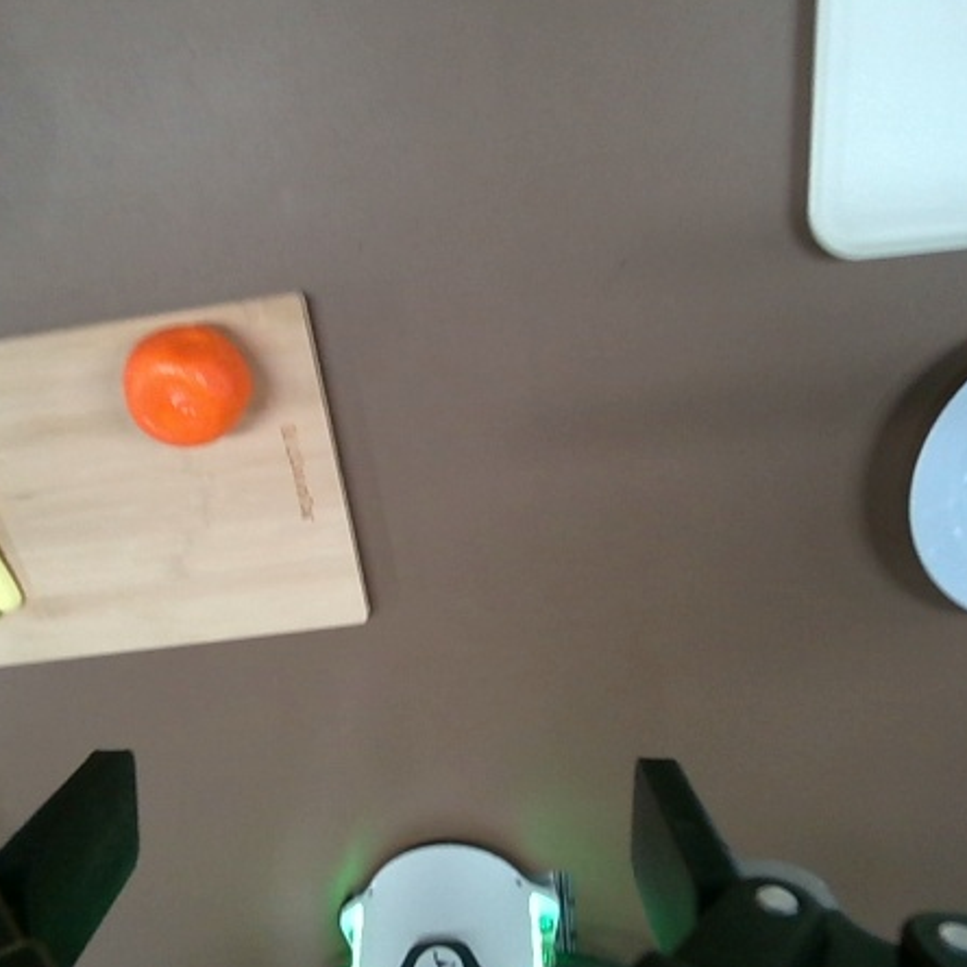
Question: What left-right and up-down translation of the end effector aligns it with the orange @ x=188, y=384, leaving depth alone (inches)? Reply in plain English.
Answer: Move 5.4 inches to the left and 3.6 inches up to align with the orange @ x=188, y=384.

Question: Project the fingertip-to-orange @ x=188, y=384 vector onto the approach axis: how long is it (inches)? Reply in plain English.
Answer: Approx. 13.4 inches.

